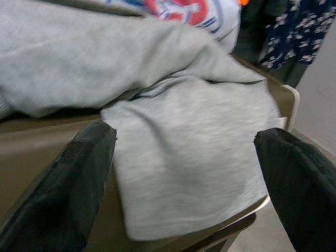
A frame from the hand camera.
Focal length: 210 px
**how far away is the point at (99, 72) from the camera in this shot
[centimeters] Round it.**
The depth is 15 cm.

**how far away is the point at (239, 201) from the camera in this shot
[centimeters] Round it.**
The depth is 22 cm.

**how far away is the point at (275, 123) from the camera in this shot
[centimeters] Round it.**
The depth is 22 cm.

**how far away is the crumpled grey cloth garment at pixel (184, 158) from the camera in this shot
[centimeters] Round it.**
The depth is 19 cm.

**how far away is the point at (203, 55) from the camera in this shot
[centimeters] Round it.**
The depth is 20 cm.

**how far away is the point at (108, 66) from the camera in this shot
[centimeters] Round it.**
The depth is 16 cm.

